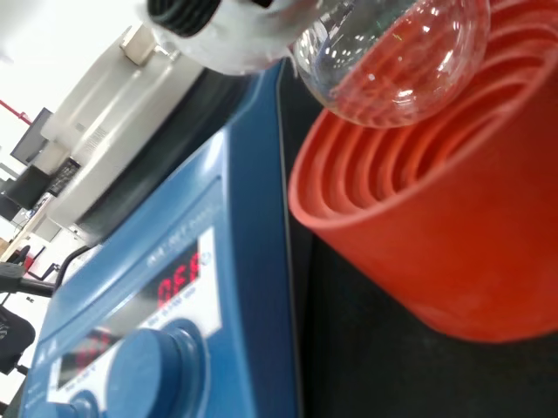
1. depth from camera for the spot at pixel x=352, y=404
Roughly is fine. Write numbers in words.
One hundred fifty-one millimetres.
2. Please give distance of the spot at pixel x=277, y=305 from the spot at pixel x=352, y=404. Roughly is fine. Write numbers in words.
Thirty-seven millimetres.
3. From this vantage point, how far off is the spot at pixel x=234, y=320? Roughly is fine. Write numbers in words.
One hundred fifty-six millimetres.
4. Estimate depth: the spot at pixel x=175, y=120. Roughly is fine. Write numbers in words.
Two hundred forty-two millimetres.
